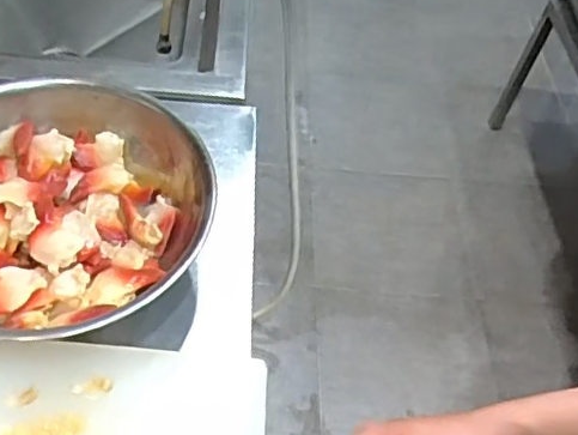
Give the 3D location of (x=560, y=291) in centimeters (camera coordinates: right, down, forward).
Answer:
(66.5, 18.4, 169.0)

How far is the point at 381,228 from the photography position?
1.79 metres

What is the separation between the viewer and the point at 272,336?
5.048 ft

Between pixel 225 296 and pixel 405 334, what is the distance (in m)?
1.05

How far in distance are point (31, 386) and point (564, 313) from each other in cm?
144.5

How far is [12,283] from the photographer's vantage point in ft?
1.74

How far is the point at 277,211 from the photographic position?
174.3cm

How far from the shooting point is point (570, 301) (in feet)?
5.50

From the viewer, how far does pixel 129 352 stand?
0.53 metres

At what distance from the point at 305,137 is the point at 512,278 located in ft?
2.25

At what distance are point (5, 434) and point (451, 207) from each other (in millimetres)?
1552

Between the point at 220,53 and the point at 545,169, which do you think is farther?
the point at 545,169

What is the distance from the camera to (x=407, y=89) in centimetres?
213.3

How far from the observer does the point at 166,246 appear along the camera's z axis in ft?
1.98

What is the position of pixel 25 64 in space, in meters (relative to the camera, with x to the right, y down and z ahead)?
(-0.303, -0.177, 0.754)

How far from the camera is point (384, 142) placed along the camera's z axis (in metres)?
2.00

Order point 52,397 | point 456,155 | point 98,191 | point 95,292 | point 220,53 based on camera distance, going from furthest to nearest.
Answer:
1. point 456,155
2. point 220,53
3. point 98,191
4. point 95,292
5. point 52,397

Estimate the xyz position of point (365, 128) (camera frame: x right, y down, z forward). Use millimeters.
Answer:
(225, -261, 2013)

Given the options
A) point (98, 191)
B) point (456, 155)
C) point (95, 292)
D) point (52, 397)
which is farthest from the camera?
point (456, 155)

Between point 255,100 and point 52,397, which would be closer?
point 52,397

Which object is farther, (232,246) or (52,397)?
(232,246)

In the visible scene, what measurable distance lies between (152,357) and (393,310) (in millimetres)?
1150

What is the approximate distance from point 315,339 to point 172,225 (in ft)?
3.24
